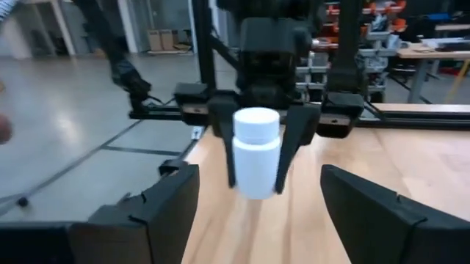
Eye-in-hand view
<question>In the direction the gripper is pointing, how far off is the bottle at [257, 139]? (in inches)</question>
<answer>2.7 in</answer>
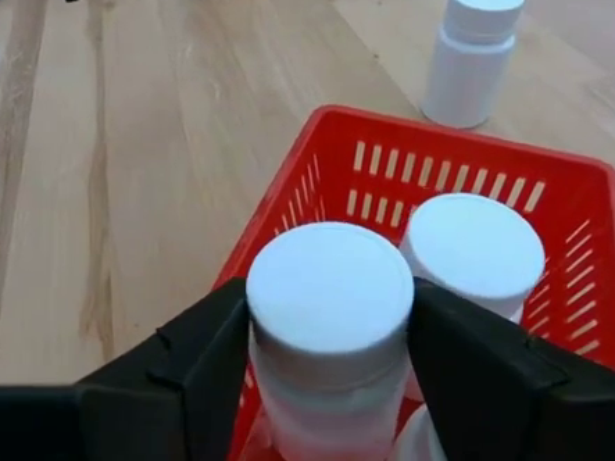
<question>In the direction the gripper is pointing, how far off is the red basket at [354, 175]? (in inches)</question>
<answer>3.9 in</answer>
